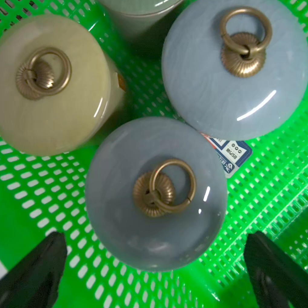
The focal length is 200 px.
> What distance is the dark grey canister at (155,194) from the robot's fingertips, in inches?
0.7 in
